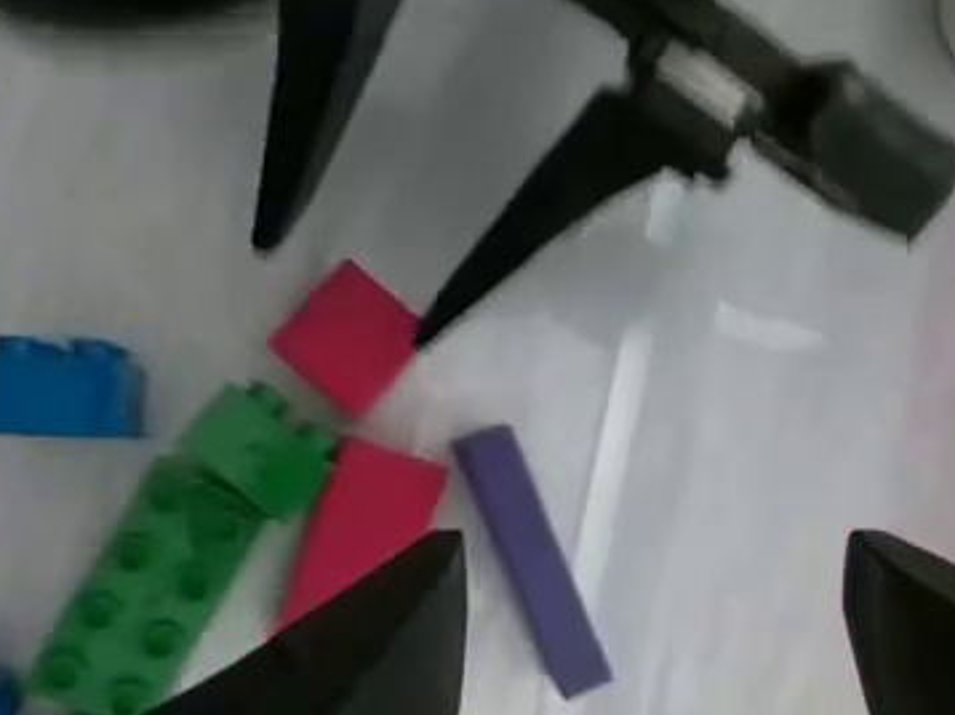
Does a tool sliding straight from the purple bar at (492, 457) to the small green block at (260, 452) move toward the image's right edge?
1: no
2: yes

1

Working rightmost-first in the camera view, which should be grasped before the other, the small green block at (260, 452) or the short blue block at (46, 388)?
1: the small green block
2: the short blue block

1

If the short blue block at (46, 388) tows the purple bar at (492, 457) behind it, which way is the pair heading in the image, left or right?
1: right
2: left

2

